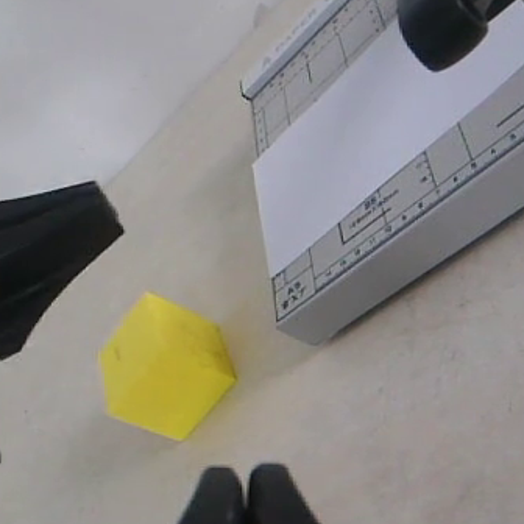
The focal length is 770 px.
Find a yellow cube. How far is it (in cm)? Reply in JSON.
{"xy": [166, 364], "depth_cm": 46.9}
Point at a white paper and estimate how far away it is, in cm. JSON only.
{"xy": [384, 113], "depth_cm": 41.4}
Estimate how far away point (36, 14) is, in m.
0.658
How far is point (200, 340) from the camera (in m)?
0.498
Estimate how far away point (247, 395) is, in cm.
48.0
